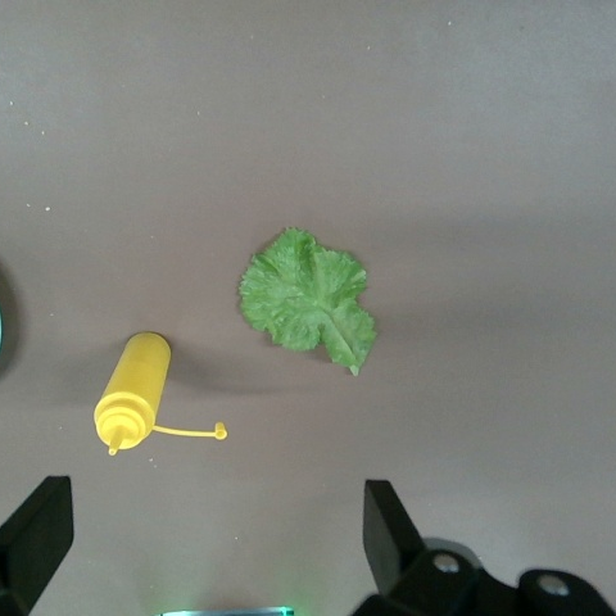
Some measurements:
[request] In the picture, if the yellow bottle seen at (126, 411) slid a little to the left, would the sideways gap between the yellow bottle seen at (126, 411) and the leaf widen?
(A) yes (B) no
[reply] (A)
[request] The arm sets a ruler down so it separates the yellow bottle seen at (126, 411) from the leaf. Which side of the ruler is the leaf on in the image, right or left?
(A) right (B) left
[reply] (A)
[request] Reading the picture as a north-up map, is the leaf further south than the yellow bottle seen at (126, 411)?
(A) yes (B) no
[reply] (B)
